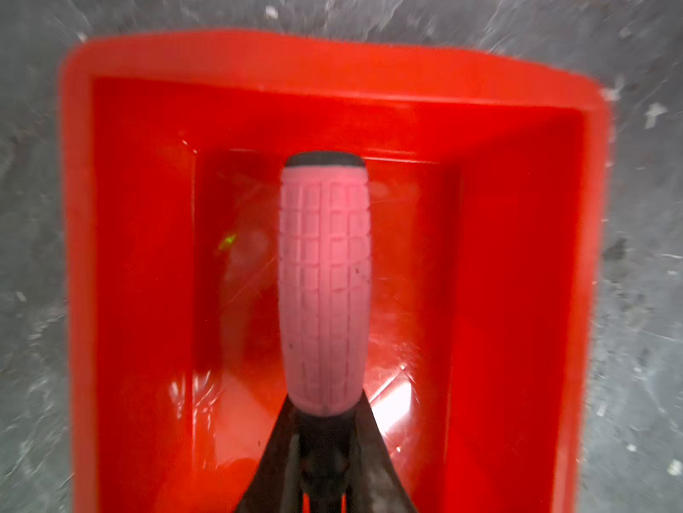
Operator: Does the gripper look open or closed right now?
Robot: The gripper looks closed.
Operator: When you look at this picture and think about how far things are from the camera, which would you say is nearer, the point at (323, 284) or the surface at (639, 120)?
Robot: point at (323, 284)
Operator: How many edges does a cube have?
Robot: A cube has twelve edges.
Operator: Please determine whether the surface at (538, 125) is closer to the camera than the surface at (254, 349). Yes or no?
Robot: Yes
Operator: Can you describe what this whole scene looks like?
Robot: A shiny red plastic container sits on a mottled grey surface, seen from above. In front of it is a pink piece with a grid-like texture and a black tip, joined to dark parts at the bottom of the view.
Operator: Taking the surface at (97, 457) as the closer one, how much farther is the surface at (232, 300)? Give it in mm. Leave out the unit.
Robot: 45
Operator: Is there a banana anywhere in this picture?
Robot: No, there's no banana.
